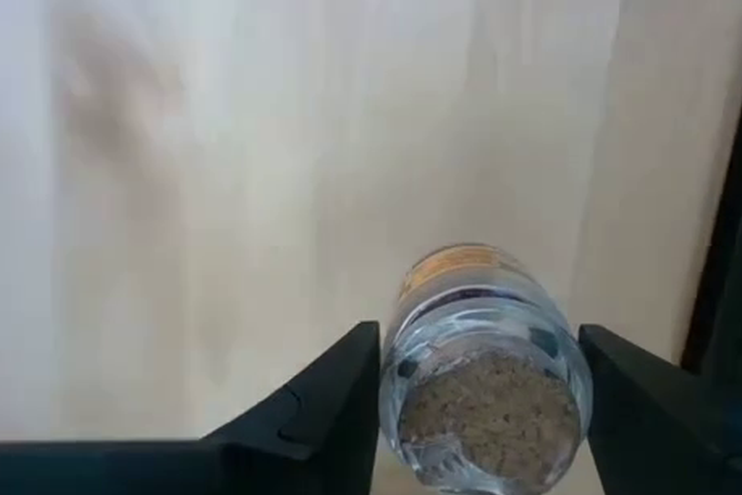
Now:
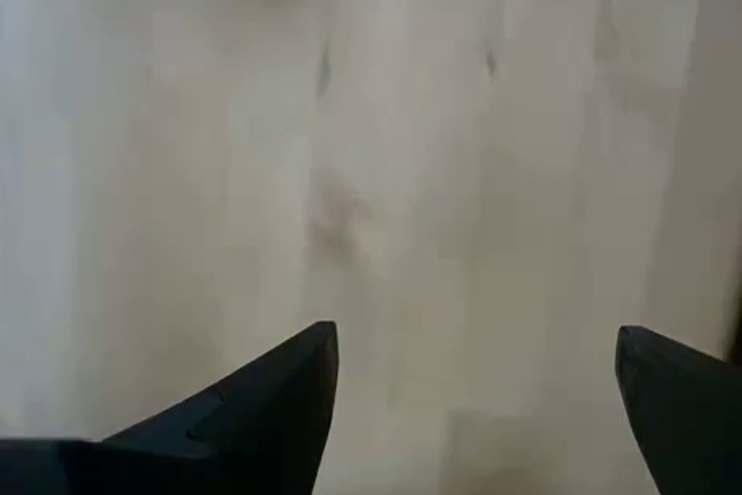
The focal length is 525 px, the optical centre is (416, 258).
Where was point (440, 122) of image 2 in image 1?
out of view
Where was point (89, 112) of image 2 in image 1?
out of view
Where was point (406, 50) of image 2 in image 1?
out of view
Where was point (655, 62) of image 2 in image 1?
out of view
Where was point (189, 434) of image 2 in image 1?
on the gripper
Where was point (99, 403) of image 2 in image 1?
out of view
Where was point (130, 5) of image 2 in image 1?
out of view
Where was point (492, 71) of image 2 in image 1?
out of view
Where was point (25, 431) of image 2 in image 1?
out of view
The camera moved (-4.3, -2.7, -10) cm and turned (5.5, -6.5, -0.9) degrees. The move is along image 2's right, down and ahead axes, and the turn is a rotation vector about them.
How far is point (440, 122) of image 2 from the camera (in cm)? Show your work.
Same point in image 1: out of view, so can't triangulate
Depth ≈ 27.6 cm
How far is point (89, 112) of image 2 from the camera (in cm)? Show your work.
Same point in image 1: out of view, so can't triangulate
Depth ≈ 29.6 cm
